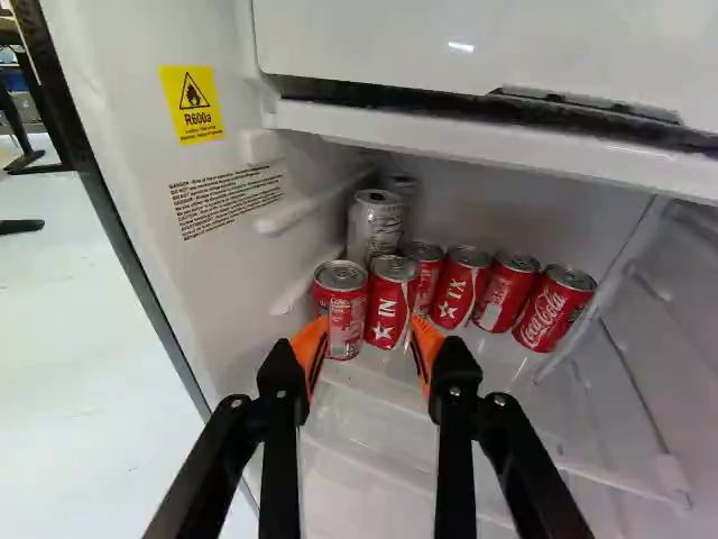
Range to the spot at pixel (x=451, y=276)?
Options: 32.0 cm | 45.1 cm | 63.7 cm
32.0 cm

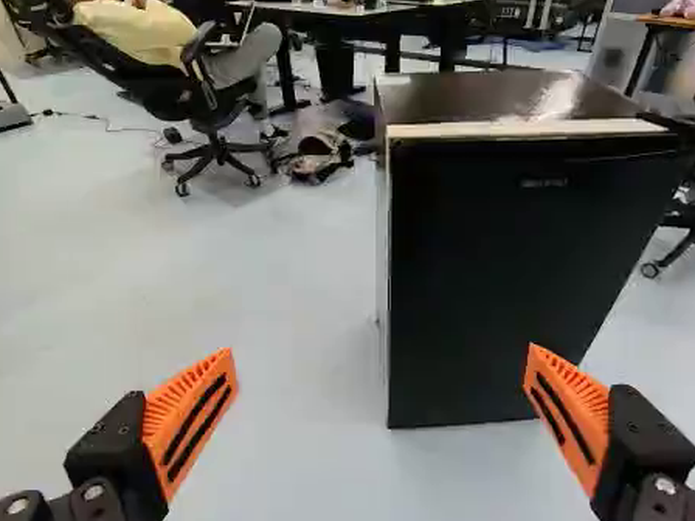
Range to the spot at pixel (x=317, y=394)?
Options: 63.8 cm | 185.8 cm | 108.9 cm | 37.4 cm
108.9 cm

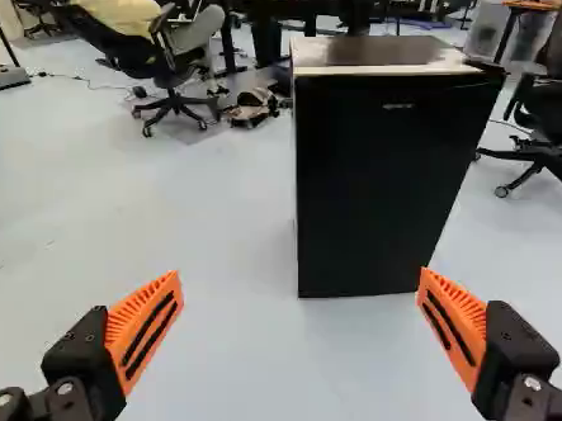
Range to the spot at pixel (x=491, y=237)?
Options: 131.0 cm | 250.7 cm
131.0 cm

